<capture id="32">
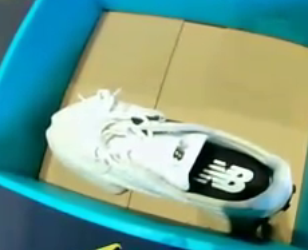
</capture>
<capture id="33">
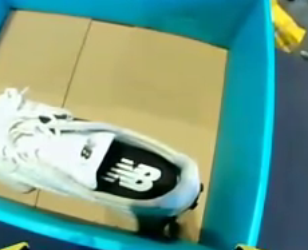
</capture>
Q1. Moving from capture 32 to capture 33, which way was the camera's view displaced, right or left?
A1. Right

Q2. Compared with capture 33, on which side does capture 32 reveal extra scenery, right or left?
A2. Left

